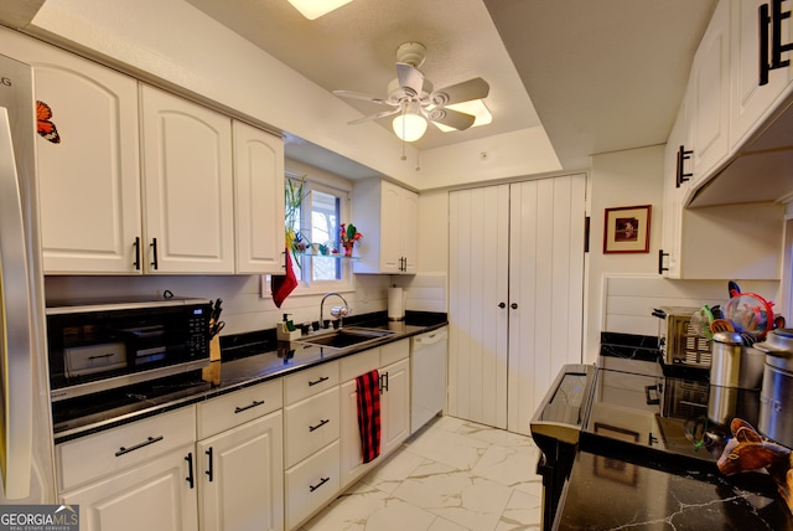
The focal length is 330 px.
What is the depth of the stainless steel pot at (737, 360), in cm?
131.8
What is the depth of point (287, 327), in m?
2.266
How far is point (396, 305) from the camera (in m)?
3.273
